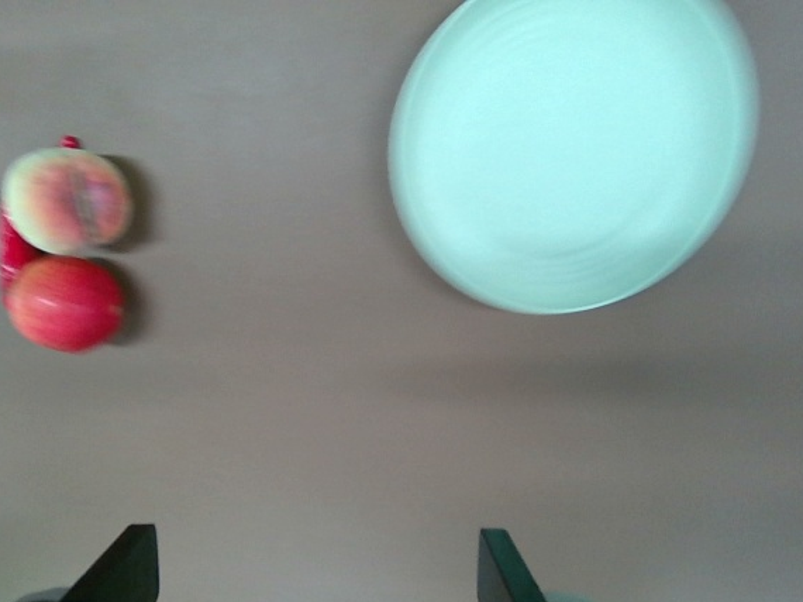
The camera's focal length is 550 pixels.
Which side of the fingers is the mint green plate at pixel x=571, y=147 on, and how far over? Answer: 16.1cm right
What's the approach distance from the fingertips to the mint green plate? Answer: 23.5cm
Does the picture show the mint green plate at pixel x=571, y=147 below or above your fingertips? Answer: above
